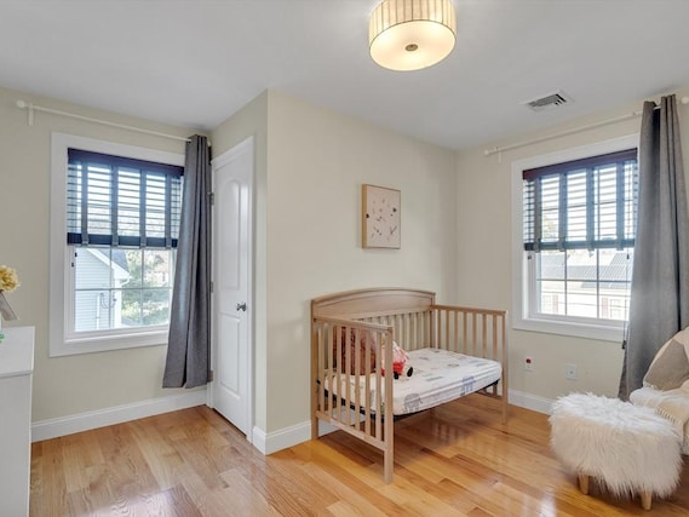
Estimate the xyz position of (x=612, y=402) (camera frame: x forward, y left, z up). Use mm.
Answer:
(2073, -1429, -769)

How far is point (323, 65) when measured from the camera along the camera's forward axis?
217 cm

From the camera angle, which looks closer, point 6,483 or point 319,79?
point 6,483

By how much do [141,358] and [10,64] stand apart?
200 centimetres

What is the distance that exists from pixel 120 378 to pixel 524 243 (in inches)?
130

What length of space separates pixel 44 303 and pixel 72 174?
2.88 feet

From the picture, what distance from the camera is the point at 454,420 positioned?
2.88 metres

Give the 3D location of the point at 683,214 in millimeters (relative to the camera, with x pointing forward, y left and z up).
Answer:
(2351, -2052, 265)

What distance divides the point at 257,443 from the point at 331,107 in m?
2.29

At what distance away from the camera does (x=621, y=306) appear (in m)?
2.75

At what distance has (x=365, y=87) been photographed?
2.42 m

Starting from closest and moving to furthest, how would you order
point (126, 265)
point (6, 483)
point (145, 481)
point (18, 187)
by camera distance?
point (6, 483) → point (145, 481) → point (18, 187) → point (126, 265)

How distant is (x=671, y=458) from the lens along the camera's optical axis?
1.75m

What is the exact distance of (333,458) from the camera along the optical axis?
2309mm

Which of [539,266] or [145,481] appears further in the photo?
[539,266]

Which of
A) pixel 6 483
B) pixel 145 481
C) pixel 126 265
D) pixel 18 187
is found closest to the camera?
pixel 6 483

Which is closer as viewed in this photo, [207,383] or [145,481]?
[145,481]

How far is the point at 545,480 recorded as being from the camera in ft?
6.78

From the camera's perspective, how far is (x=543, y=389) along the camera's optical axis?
10.1ft

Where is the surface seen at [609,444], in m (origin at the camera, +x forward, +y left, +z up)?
(1.80, -1.23, -0.86)

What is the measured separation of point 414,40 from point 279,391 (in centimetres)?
204

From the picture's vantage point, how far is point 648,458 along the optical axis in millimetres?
1734

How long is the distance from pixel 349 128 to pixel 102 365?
96.5 inches
